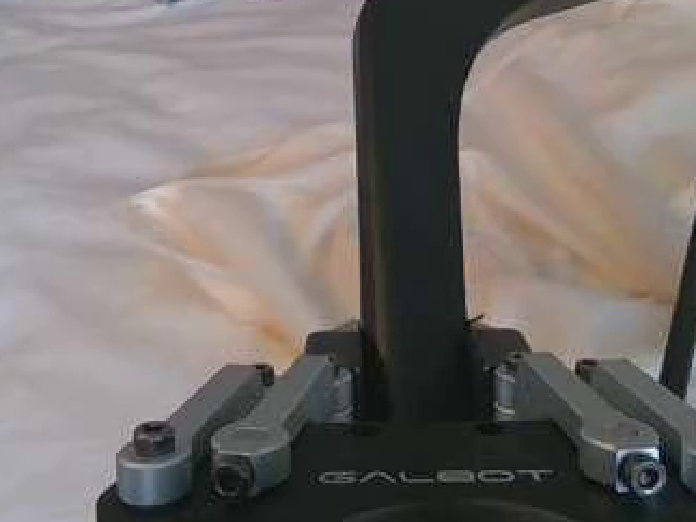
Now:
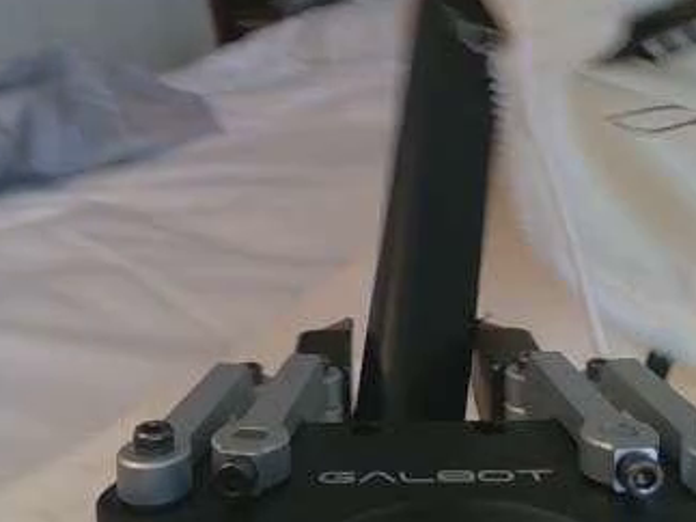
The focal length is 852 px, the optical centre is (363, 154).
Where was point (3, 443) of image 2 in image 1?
[345, 90]
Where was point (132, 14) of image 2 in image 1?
out of view
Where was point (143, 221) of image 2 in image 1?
out of view
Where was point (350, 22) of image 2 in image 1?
out of view
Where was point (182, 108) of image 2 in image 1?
out of view
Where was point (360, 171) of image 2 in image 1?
out of view
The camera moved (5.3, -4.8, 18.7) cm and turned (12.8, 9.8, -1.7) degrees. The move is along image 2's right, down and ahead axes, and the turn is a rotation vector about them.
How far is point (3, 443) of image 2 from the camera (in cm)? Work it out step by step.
In image 1: (345, 90)
Lens distortion: small
Without the rotation = (345, 90) rotated by (-12.8, -9.8, 1.7) degrees = (195, 280)
Parallax in x = 195 - 3 = 192 px
Pixels from centre = 195 - 363 = -168 px
Depth = (focal length · move right - pixels from centre · move ahead) / parallax = (852 · 5.3 - (-168) · 18.7) / 192 = (4515.6 - (-3141.6)) / 192 = 7657.2 / 192 = 39.9 cm
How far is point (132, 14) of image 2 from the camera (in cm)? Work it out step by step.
In image 1: out of view, so can't triangulate
Depth ≈ 354.9 cm
